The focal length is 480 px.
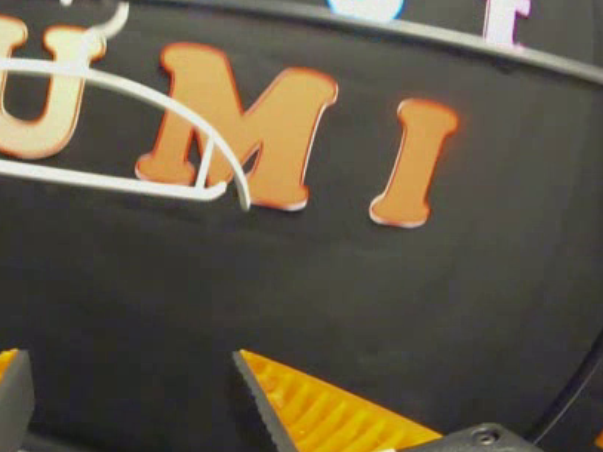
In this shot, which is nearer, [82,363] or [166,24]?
[166,24]

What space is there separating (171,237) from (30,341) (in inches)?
18.58

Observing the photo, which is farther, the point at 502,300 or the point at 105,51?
the point at 502,300

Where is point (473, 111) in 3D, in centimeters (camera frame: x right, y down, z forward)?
(34.5, -22.3, 86.0)

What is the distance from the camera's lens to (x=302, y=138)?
0.852 metres

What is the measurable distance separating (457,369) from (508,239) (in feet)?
1.159

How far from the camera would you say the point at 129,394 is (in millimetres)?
1044

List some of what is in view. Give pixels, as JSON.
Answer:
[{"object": "black rail", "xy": [442, 37]}]

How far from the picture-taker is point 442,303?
981 mm

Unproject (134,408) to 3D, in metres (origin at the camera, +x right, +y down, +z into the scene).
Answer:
(-0.367, 0.534, 1.063)

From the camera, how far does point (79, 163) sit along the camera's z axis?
0.817m

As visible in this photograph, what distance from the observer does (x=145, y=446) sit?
3.683 ft

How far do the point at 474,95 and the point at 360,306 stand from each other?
0.508 metres

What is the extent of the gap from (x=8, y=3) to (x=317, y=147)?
69.2 cm

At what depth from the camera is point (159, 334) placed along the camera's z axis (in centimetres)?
98.0

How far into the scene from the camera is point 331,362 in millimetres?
1006

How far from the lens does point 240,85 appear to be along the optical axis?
0.811 meters
